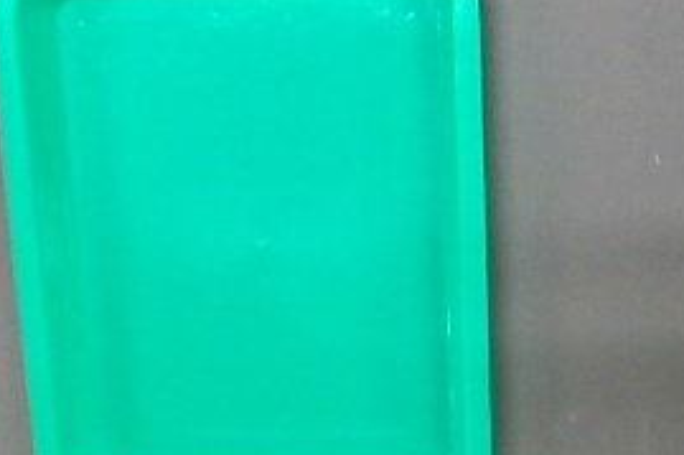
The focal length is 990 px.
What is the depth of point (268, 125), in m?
0.558
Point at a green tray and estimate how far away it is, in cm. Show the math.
Pixel: (245, 232)
Endpoints: (10, 247), (490, 231)
Size in pixels = sqrt((490 - 10)^2 + (247 - 231)^2) = 480 px
True size: about 26.8 cm
Depth = focal length * true size / size in pixels = 990 * 26.8 / 480 = 55.3 cm
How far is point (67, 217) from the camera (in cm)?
56.5
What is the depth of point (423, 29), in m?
0.547
